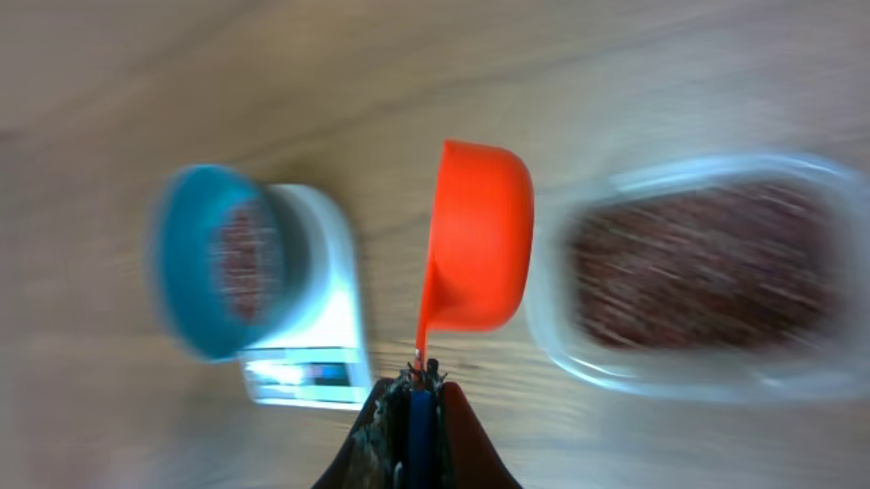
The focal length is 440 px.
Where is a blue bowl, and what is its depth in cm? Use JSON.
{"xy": [210, 189], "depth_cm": 40.8}
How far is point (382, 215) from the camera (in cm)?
40.2
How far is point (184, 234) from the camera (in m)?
0.42
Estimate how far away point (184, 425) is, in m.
0.57
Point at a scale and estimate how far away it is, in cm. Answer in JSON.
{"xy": [306, 371], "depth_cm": 43.1}
